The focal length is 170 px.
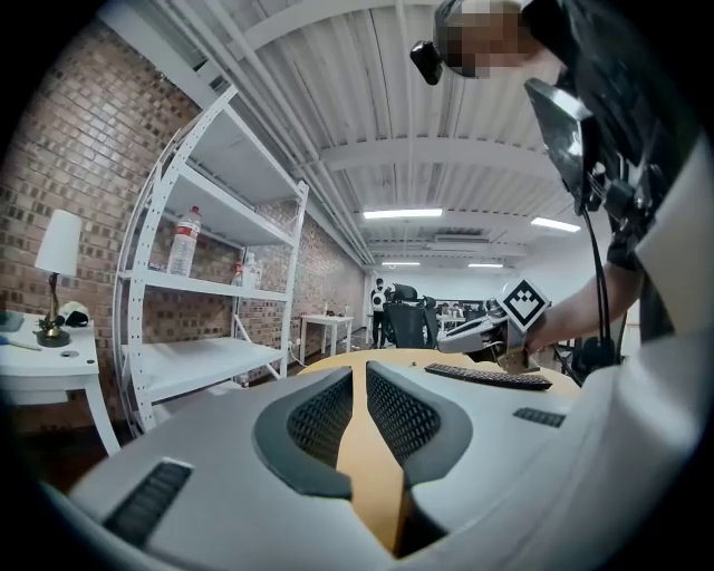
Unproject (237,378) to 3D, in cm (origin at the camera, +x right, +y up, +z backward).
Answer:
(-103.9, -79.7, -115.9)

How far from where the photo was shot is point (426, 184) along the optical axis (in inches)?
86.10

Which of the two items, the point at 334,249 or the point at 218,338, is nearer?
the point at 218,338

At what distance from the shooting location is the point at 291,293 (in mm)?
1164

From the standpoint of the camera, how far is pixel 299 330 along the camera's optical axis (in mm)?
2227

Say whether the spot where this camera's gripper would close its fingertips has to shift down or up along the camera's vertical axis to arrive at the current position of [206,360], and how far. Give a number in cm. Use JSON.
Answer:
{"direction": "down", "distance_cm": 32.7}

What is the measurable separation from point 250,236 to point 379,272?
378.5 centimetres

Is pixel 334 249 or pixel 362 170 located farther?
pixel 334 249

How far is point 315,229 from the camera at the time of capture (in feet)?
8.174

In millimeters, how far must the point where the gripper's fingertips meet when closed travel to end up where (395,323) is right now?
1324

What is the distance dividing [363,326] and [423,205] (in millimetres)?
3642

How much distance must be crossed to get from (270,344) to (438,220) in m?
3.262

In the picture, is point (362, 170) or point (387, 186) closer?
point (362, 170)

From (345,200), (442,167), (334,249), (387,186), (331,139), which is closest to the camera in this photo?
(331,139)

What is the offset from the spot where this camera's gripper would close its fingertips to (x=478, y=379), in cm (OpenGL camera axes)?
(37.0, -24.2, -31.4)

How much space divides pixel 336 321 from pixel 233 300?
50.37 inches

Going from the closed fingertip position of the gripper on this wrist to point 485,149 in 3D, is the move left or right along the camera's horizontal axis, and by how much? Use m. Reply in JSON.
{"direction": "right", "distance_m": 1.384}

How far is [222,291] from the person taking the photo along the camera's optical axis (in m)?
0.623

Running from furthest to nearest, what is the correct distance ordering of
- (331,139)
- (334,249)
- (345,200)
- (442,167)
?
(334,249) → (345,200) → (442,167) → (331,139)

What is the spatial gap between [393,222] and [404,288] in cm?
208.9

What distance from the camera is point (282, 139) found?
128.9cm

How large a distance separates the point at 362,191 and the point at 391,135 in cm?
107.0

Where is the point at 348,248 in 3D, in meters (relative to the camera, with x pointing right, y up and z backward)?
(-0.216, 0.886, -3.839)

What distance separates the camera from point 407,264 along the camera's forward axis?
4358 millimetres

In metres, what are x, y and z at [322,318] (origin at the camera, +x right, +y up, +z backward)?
(-0.485, -0.447, -2.283)

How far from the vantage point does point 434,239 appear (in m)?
3.606

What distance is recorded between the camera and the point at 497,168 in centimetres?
156.1
